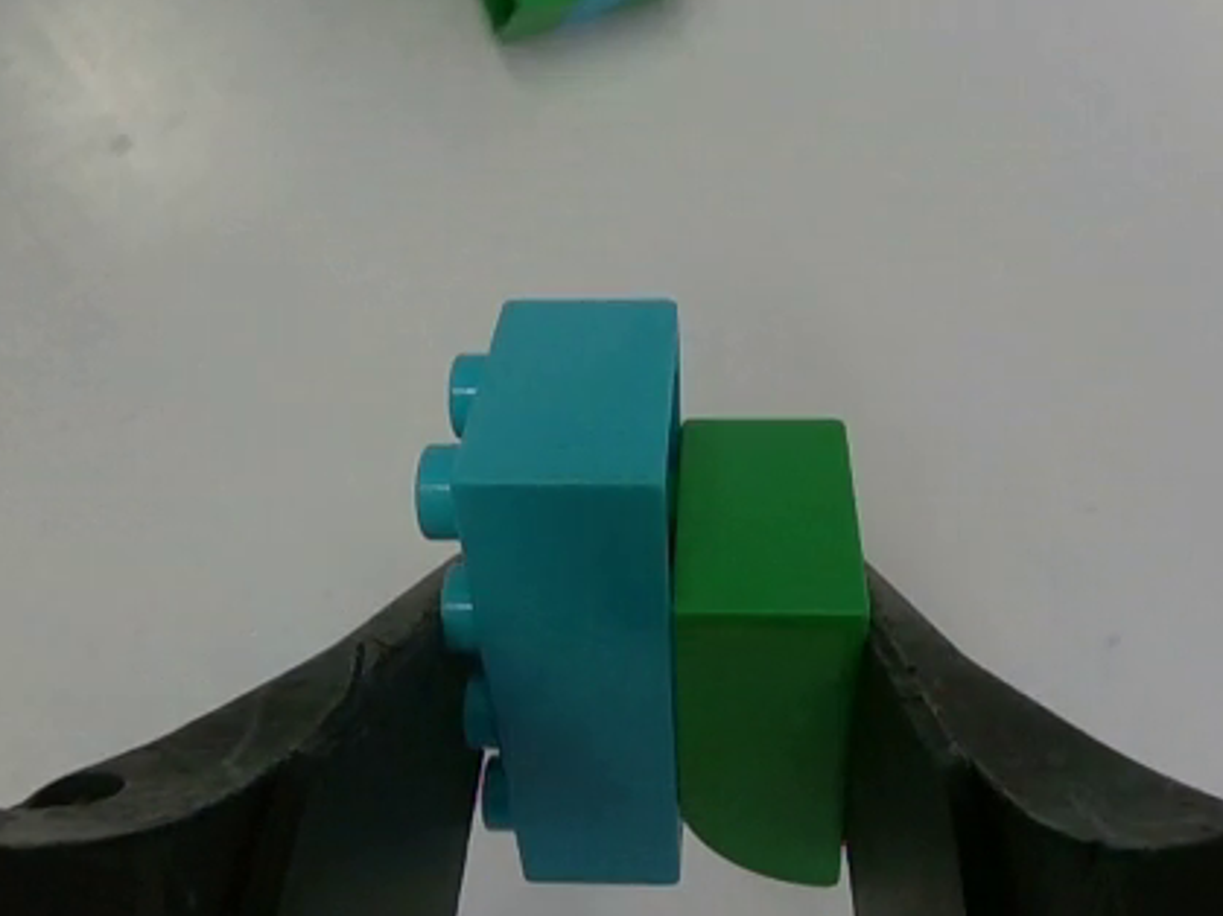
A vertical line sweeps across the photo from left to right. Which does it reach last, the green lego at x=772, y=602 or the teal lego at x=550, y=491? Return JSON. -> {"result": "the green lego"}
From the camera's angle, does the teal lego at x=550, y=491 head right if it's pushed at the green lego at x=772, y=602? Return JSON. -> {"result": "yes"}
